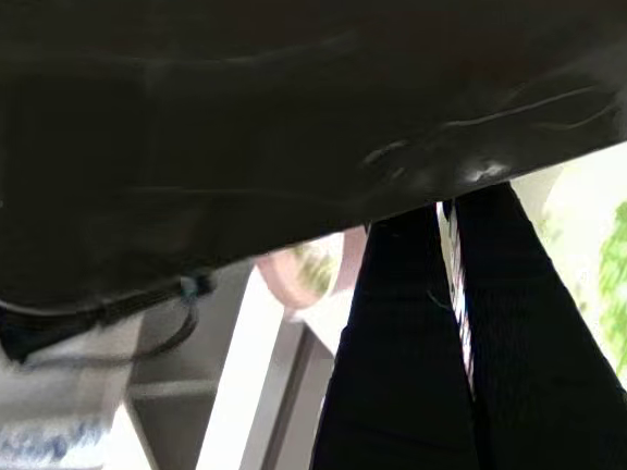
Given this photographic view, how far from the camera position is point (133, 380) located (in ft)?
4.525

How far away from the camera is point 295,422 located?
0.995 meters

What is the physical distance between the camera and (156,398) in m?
1.438

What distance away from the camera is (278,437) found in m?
0.986
